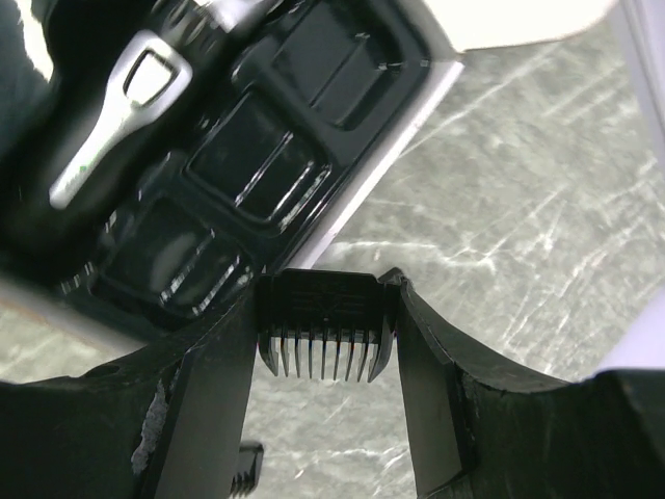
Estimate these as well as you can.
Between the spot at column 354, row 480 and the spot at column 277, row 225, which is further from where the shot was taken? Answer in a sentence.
I think the spot at column 354, row 480.
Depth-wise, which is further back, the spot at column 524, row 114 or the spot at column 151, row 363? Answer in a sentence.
The spot at column 524, row 114, it's more distant.
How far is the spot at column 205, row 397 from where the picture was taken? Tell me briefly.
Roughly 0.092 m.
